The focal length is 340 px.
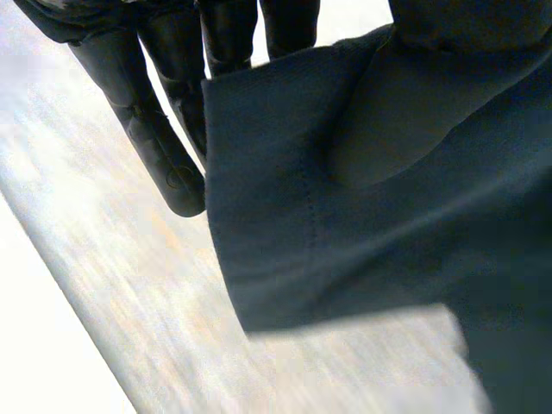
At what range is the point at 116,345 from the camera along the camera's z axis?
1.996 ft

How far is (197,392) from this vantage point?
58.0cm

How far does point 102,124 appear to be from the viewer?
0.69m

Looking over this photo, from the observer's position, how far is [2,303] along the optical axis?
58.9cm

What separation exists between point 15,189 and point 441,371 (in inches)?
34.08

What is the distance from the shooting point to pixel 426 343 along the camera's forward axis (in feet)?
1.84

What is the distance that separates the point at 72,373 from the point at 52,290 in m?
0.16

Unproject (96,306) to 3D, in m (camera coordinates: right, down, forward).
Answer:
(-0.335, 0.180, 0.623)

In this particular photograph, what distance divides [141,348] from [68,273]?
20.2 centimetres

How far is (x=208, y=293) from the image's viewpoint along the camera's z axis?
0.61 metres

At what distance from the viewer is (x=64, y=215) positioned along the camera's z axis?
2.159 ft

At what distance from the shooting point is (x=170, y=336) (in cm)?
60.0

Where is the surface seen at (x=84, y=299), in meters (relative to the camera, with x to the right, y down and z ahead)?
(-0.360, 0.168, 0.628)

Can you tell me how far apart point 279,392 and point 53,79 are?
77.0 centimetres

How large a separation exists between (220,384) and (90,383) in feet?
0.78

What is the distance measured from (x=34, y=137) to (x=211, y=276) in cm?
48.0

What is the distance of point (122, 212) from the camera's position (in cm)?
64.8

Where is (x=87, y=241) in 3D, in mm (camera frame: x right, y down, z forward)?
(-363, 61, 645)
